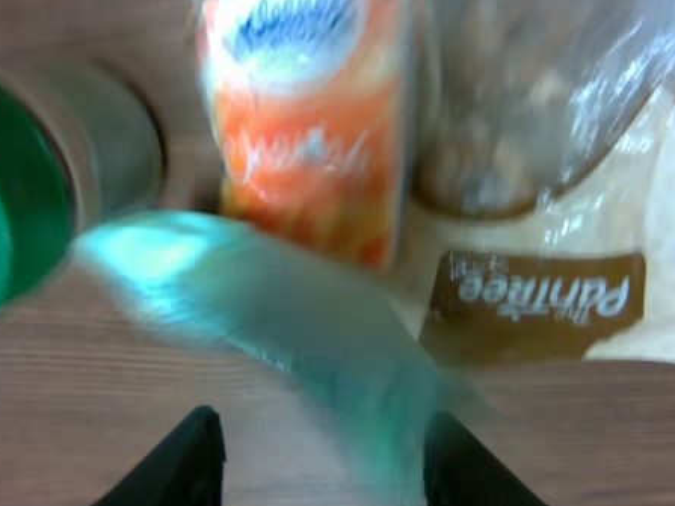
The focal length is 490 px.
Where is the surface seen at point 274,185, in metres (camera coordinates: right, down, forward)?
(-0.017, -0.018, 0.130)

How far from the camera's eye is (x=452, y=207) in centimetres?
15.0

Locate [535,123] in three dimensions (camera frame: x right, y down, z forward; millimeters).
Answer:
(57, -38, 142)

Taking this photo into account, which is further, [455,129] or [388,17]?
[455,129]

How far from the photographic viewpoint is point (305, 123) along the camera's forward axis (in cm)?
12.1

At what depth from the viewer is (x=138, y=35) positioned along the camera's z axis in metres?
0.166

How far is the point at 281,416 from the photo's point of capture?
220 millimetres

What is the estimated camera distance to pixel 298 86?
116mm

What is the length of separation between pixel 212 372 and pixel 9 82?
138 millimetres

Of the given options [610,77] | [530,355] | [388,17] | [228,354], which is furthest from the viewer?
[228,354]

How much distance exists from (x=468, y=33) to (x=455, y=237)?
59mm

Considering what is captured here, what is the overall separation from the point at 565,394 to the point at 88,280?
20.4 centimetres

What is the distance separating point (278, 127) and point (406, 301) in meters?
0.070

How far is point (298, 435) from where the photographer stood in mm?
223

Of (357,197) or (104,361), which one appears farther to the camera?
(104,361)

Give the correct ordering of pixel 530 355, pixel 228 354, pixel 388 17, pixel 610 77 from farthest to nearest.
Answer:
pixel 228 354, pixel 530 355, pixel 610 77, pixel 388 17

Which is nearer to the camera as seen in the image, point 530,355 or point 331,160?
point 331,160

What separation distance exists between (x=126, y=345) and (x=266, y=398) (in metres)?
0.066

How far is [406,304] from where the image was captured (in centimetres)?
15.9

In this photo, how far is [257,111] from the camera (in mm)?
121

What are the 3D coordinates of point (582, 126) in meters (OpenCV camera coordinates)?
(0.069, -0.036, 0.138)

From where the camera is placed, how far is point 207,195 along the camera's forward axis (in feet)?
0.606

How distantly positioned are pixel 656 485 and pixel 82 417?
10.39 inches
